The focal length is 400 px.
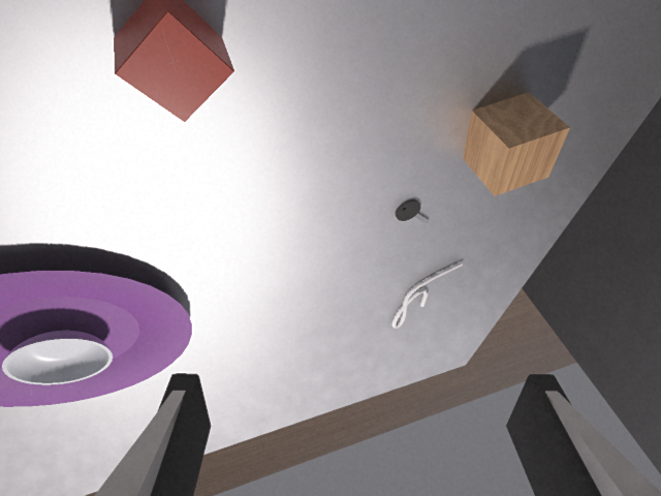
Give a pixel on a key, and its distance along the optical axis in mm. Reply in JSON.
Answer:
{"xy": [410, 211], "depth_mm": 398}

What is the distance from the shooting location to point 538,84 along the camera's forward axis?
329 millimetres

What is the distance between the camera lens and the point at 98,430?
549mm

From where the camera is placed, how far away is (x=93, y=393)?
44.1 cm

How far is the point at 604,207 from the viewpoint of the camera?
2.536 feet

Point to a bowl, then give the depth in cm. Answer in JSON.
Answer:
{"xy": [57, 358], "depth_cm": 38.2}

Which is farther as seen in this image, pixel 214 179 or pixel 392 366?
pixel 392 366

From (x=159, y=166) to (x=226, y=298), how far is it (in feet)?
0.58

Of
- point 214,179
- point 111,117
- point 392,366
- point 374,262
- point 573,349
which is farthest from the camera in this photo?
point 573,349

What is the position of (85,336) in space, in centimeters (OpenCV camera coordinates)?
(-21.5, 7.7, 35.2)

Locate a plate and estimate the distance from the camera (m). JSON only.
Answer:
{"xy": [20, 307], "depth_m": 0.323}

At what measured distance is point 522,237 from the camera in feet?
1.73

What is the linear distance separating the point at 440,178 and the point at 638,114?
0.721 feet

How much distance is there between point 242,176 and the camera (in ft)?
0.99

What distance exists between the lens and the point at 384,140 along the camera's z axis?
32.0 cm

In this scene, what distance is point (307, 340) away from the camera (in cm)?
55.0

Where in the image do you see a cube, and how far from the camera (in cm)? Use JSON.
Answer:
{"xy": [171, 56], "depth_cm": 18.6}

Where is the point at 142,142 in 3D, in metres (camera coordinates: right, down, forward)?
(-0.120, -0.067, 0.255)

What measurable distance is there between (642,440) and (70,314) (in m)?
1.03

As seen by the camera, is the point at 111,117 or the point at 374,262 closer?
the point at 111,117

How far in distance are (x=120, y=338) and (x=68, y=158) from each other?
21.5 cm
